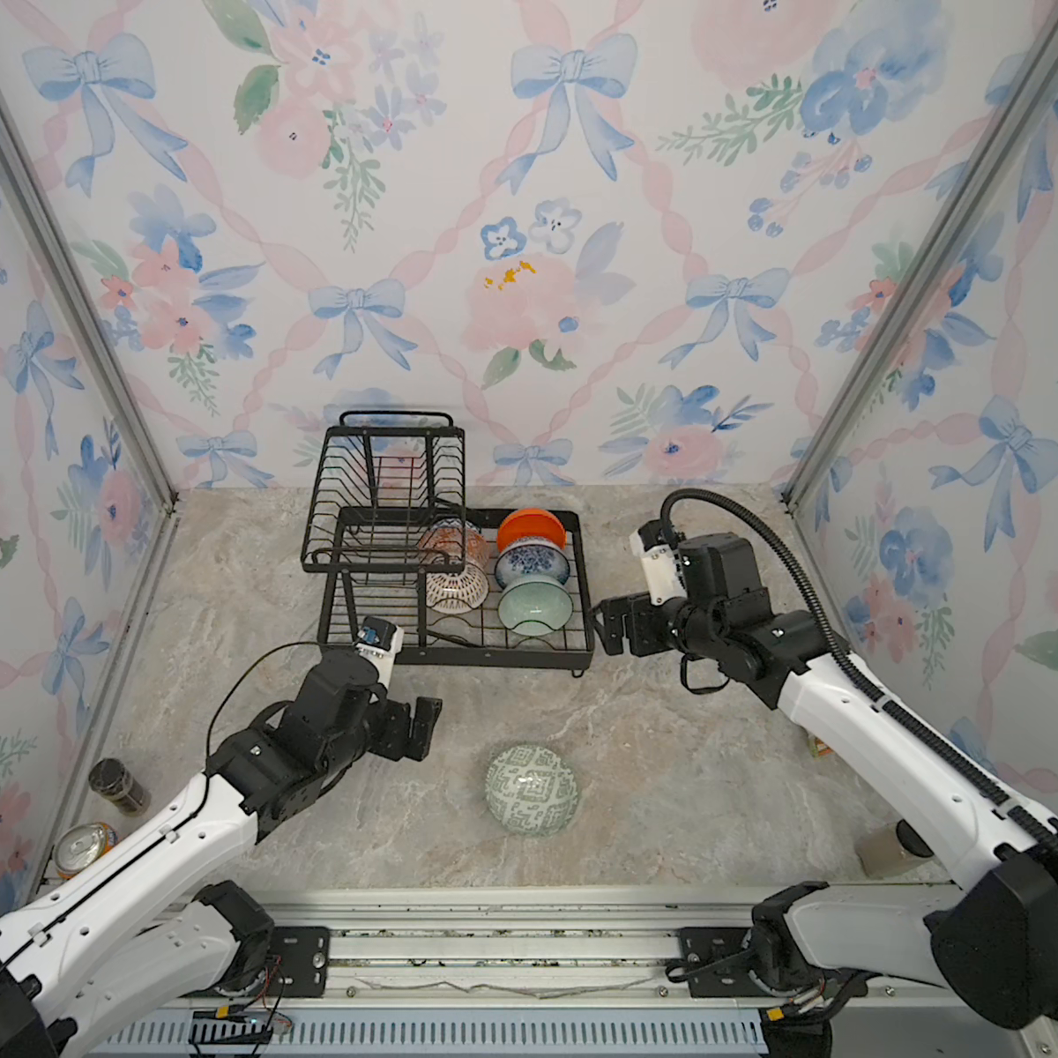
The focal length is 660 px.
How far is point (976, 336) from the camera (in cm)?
85.7
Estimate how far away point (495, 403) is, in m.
1.12
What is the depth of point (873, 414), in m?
1.07
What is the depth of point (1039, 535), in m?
0.76
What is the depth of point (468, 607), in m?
1.05
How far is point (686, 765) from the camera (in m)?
0.91
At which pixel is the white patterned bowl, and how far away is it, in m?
(462, 592), 1.058 m
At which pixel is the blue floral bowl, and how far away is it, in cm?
(531, 558), 107.3 cm
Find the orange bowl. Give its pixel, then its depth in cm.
(525, 524), 107.3 cm
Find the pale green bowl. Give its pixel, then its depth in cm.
(536, 606), 100.7 cm
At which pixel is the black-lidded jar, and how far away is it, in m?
(876, 856), 0.820 m
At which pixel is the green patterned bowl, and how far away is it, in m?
(532, 791), 0.873 m
